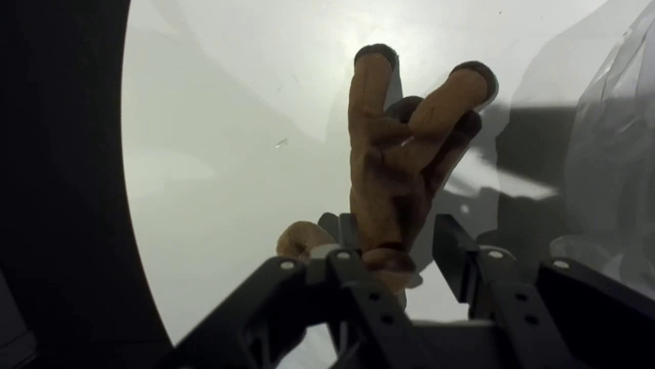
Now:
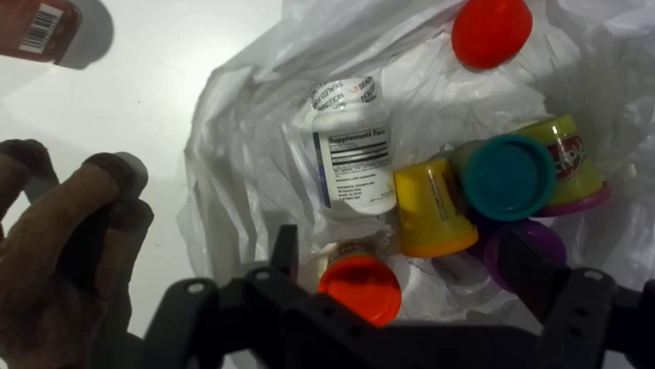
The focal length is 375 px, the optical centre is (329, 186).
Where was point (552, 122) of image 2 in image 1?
out of view
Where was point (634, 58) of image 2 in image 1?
out of view
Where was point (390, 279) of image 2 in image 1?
out of view
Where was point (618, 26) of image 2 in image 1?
out of view
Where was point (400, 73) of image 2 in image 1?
out of view
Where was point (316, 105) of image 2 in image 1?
out of view
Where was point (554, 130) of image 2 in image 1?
out of view
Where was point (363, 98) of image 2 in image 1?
out of view
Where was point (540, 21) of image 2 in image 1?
out of view
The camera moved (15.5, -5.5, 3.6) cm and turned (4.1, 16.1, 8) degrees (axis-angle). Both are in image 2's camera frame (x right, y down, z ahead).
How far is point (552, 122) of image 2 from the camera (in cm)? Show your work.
Match in image 1: out of view, so can't triangulate
Depth by eye ≈ 22.8 cm
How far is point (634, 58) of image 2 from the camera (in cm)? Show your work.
Match in image 1: out of view, so can't triangulate
Depth by eye ≈ 19.7 cm
